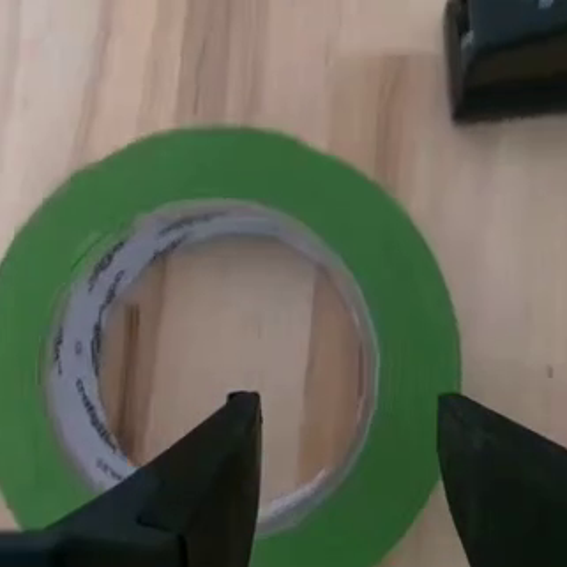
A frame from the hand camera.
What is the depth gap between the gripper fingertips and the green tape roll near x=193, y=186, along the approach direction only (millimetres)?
About 45 millimetres.

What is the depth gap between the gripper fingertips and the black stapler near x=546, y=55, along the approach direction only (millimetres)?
About 55 millimetres.

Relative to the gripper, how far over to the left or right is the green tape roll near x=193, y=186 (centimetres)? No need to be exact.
4 centimetres to the left.

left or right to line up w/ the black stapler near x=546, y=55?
Right.

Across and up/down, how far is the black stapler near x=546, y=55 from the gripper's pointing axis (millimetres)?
49 millimetres to the right / 70 millimetres up.

